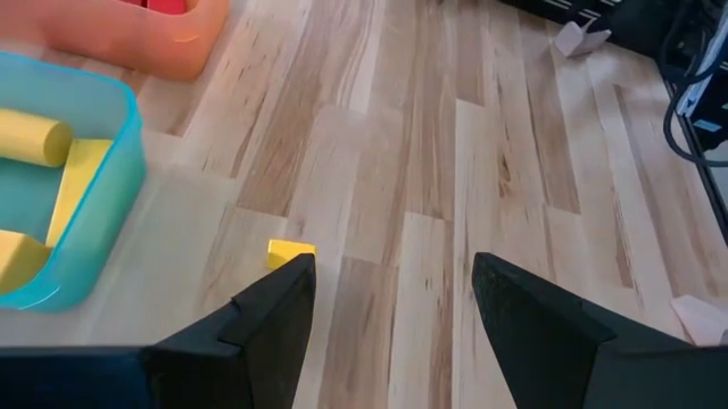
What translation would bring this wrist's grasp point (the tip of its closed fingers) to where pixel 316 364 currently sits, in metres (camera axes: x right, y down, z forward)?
(-0.041, 0.077, 0.117)

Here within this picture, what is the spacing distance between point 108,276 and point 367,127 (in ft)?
0.714

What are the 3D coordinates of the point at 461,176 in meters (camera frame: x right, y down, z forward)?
(0.084, -0.028, 0.326)

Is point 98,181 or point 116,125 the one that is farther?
point 116,125

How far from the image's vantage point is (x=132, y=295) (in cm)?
21.6

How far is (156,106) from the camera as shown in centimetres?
27.7

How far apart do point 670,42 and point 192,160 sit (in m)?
0.617

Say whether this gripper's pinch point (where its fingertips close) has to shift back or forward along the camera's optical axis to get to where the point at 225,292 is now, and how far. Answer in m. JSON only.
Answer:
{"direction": "forward", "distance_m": 0.120}

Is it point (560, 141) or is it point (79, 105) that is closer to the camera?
point (79, 105)

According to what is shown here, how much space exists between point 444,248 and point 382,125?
12.2 cm

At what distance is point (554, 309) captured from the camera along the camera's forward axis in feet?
0.229

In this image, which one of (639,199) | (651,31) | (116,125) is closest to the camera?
(116,125)

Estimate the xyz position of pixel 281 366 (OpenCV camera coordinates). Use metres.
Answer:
(-0.017, 0.032, 0.075)

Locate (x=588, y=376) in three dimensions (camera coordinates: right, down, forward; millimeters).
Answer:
(37, 28, 60)

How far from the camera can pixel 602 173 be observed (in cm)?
38.1

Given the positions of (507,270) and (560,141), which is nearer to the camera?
(507,270)

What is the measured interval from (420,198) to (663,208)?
0.911 feet

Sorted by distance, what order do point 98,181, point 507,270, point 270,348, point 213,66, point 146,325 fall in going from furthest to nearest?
1. point 213,66
2. point 146,325
3. point 98,181
4. point 507,270
5. point 270,348

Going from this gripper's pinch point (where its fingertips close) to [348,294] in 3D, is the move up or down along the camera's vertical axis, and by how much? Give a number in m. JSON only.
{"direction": "down", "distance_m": 0.040}

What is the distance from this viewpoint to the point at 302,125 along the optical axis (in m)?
0.304

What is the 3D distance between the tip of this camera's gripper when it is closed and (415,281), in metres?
0.165

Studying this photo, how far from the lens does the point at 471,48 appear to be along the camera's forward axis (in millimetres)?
416

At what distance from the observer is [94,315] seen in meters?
0.206

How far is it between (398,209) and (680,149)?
1.258 feet

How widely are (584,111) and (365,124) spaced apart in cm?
27.1

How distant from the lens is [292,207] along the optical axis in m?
0.268

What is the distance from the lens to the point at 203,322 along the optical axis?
66 millimetres
